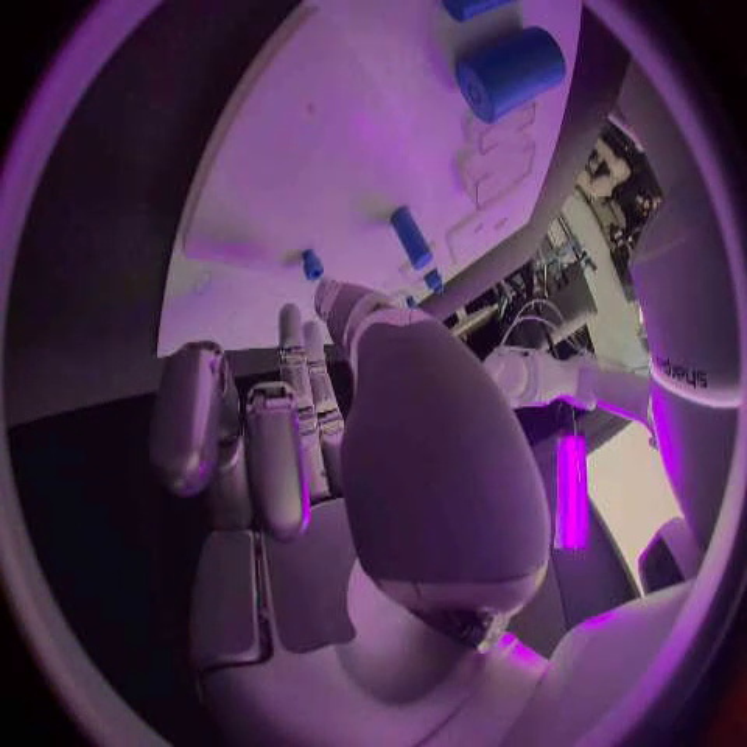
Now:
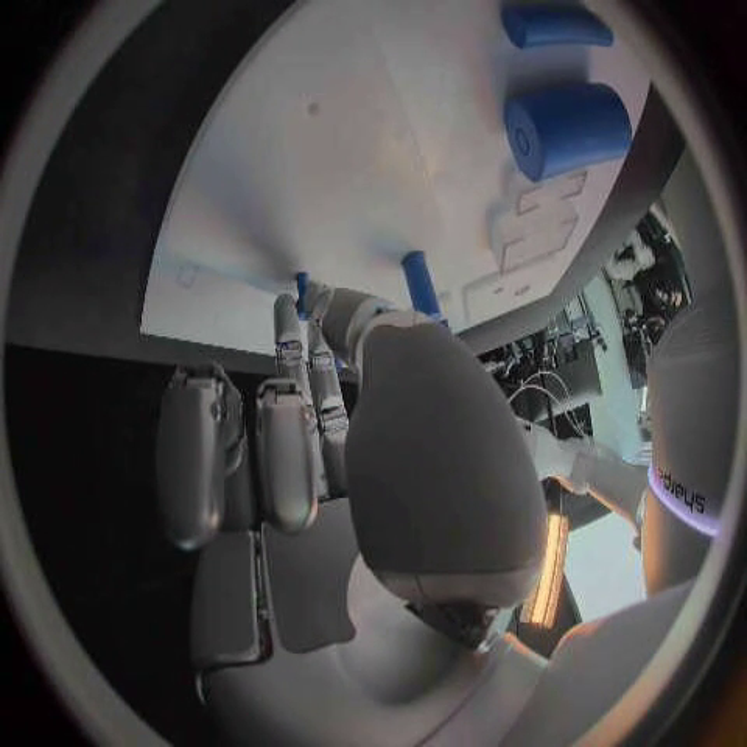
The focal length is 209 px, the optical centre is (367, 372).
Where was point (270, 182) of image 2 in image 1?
[274, 177]
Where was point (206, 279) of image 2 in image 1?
[219, 282]
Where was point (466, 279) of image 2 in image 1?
[448, 224]
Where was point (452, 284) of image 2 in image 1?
[436, 230]
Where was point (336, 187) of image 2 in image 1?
[330, 169]
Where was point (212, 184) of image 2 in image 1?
[223, 189]
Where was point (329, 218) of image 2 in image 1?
[326, 197]
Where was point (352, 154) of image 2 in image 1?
[340, 138]
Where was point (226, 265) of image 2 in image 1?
[238, 263]
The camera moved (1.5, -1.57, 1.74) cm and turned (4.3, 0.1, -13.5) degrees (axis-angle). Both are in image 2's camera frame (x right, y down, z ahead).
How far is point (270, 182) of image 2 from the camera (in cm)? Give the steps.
Same point in image 1: (274, 177)
Lens distortion: too large to triangulate
Estimated depth ≈ 7.4 cm
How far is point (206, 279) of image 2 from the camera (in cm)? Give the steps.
Same point in image 1: (219, 282)
Lens distortion: too large to triangulate
Estimated depth ≈ 10.9 cm
